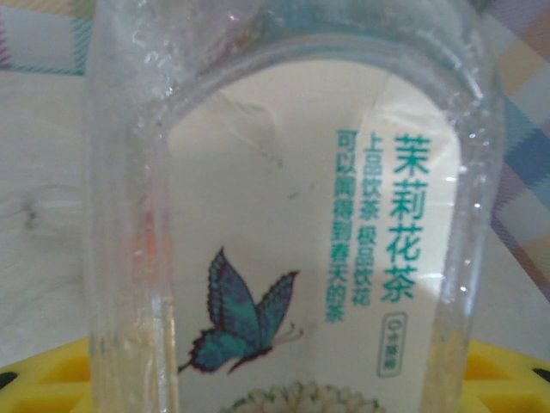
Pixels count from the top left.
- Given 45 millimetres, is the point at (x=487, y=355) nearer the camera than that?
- No
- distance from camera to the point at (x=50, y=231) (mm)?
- 355 millimetres
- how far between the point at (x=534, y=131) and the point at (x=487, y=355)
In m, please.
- 0.813 metres
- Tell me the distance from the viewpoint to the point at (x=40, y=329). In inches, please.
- 12.7 inches
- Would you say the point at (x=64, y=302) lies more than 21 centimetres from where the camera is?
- Yes
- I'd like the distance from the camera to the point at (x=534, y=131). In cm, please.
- 68.2 centimetres
